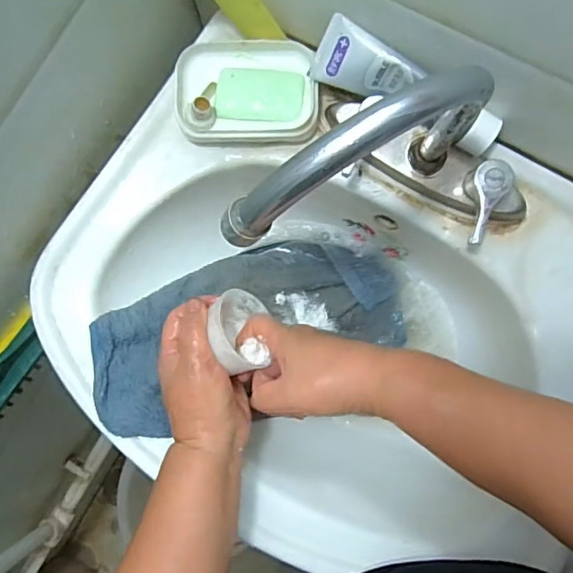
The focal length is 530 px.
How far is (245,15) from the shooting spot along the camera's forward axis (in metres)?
0.411

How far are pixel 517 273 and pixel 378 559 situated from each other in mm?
260

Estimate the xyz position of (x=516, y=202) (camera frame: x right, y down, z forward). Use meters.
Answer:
(0.184, -0.068, 0.426)

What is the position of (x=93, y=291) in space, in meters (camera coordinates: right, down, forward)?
(-0.170, 0.004, 0.467)

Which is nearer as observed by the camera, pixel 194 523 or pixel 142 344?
pixel 194 523

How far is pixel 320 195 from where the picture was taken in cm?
53.0

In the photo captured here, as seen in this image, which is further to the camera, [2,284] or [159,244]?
[159,244]

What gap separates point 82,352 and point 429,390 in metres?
0.296

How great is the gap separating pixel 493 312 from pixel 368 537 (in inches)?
8.61

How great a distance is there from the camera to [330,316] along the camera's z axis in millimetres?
528

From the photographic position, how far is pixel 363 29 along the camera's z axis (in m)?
0.392

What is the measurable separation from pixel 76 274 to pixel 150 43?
21.7cm

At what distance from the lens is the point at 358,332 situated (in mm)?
530

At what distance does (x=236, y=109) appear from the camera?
0.444 meters

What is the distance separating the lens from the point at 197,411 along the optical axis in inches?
14.62

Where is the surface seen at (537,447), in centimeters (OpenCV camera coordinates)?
(13.6, 8.7, 29.6)

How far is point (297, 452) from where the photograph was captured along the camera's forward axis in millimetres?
491

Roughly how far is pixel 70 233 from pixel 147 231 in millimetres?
66

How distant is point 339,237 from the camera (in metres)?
0.541

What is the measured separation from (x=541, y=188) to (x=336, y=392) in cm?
25.1

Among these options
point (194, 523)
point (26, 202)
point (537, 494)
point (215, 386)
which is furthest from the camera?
point (26, 202)

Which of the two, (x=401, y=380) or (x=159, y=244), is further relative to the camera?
(x=159, y=244)

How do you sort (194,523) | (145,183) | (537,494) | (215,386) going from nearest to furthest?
1. (537,494)
2. (194,523)
3. (215,386)
4. (145,183)
